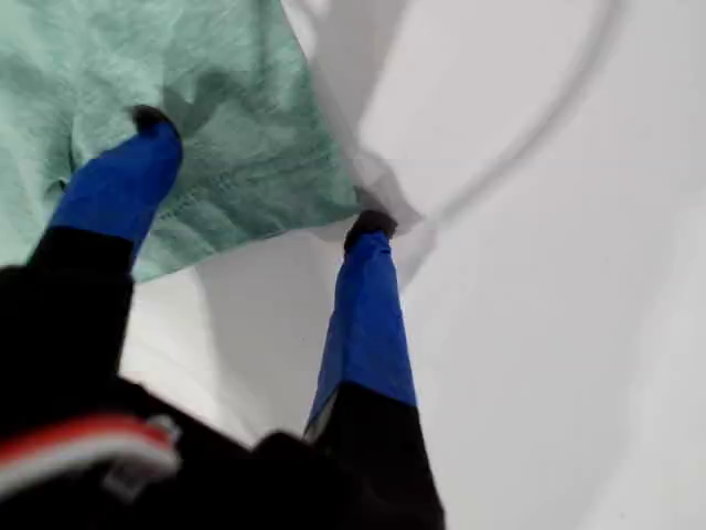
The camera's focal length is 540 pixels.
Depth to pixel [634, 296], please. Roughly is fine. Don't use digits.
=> Seven inches.
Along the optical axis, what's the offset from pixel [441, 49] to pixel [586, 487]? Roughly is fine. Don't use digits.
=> Three inches.
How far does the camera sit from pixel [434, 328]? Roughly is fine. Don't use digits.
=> Eight inches.
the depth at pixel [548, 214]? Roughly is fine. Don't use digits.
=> Seven inches.
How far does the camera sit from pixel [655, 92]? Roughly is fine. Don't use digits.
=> Six inches.
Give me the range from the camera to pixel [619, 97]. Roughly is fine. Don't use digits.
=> Six inches.
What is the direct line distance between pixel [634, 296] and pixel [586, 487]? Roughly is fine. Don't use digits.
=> Four inches.
